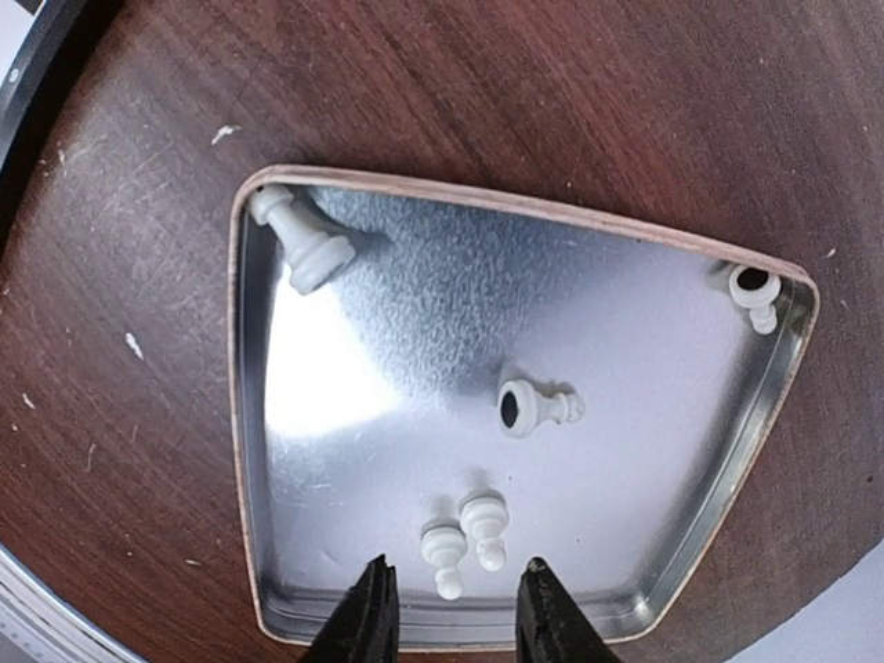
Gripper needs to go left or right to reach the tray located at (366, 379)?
Left.
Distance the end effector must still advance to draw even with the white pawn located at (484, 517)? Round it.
~4 cm.
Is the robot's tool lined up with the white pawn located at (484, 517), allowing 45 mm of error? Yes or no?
Yes.
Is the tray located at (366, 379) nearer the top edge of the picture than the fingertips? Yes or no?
Yes.
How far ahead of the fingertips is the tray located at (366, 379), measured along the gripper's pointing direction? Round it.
~5 cm.
